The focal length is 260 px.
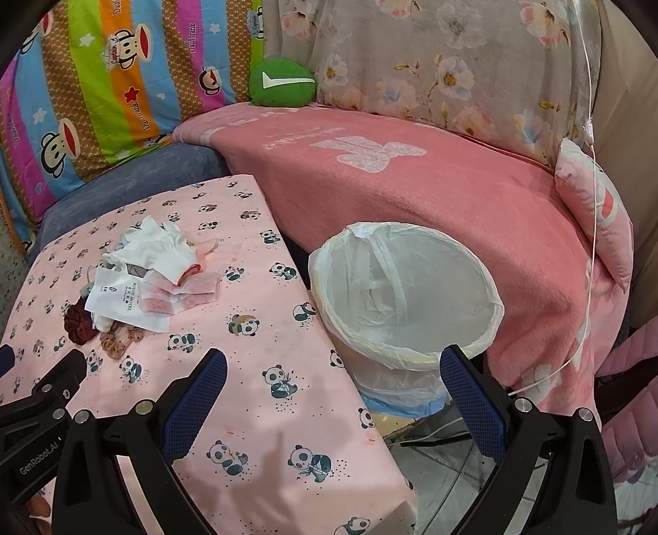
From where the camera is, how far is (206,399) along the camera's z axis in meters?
0.085

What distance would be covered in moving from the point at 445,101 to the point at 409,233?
0.764m

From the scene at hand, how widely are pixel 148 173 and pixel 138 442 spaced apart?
35.34 inches

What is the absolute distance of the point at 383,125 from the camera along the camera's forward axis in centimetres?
81.4

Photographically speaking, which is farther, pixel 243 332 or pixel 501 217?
pixel 501 217

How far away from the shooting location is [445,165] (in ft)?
1.822

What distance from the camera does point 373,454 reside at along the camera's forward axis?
0.172 metres

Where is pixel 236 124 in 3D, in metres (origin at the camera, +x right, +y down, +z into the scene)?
(-0.336, -0.520, 0.809)

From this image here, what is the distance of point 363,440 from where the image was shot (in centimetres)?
18.2

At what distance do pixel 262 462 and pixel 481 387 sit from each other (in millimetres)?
181

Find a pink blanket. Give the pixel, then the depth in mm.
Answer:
(418, 181), 471 mm

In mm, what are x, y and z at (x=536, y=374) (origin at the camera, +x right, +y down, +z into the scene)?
(358, 181, 320)

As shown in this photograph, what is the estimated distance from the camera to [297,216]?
616 millimetres

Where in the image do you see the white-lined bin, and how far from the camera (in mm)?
[407, 299], 469 mm

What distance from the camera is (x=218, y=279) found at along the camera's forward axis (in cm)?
31.5

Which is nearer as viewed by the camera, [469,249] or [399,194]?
[469,249]

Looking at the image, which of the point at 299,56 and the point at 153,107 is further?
the point at 299,56

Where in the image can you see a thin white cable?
[594, 174]

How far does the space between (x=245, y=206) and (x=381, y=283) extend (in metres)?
0.280

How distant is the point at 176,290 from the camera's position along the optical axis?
0.274m
